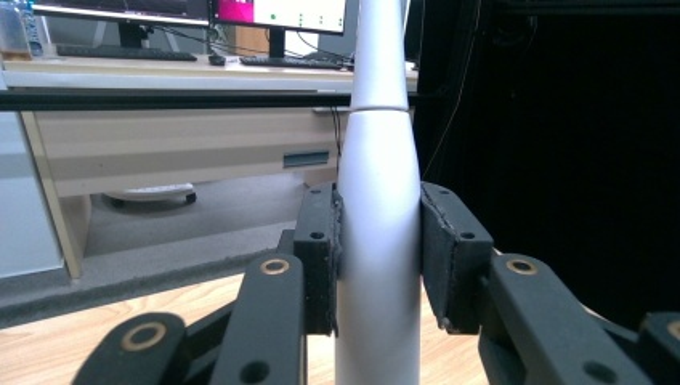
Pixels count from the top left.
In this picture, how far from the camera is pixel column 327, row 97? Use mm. 1066 mm
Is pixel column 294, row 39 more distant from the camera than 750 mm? Yes
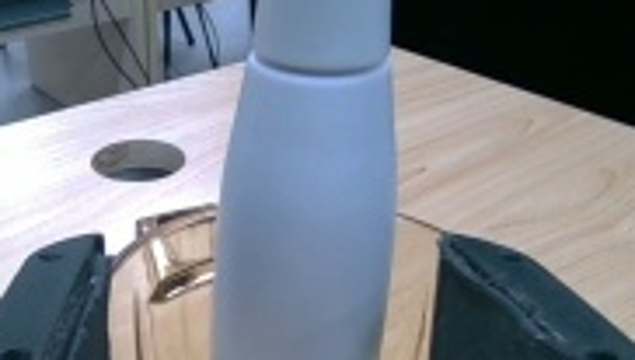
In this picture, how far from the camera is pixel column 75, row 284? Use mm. 84 mm
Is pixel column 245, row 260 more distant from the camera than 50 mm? Yes
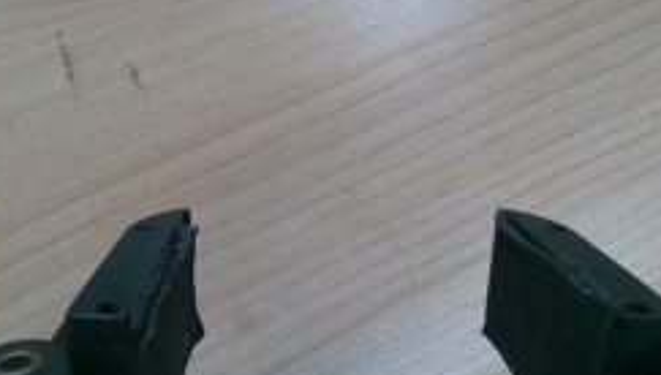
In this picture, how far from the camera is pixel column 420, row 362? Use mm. 139 mm
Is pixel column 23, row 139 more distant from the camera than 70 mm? Yes
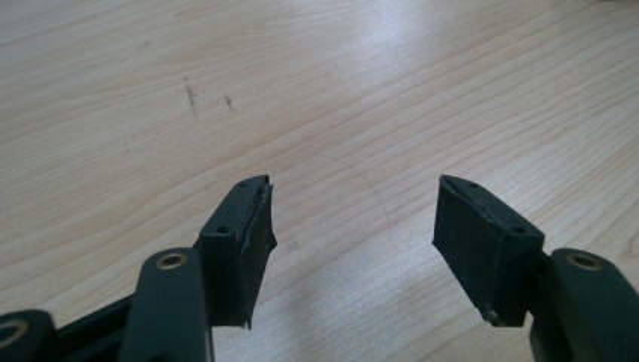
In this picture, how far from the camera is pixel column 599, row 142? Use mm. 156 mm
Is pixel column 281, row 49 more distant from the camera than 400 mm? No
